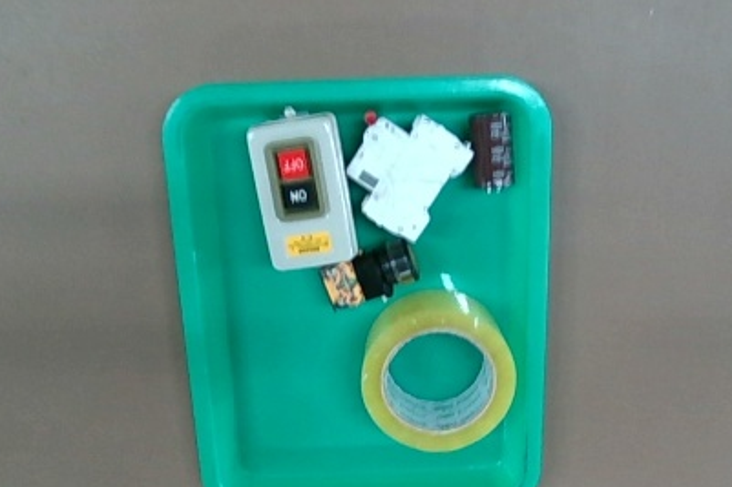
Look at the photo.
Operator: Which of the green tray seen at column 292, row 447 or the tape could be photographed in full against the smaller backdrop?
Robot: the tape
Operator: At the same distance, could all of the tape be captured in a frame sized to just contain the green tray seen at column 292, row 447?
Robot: yes
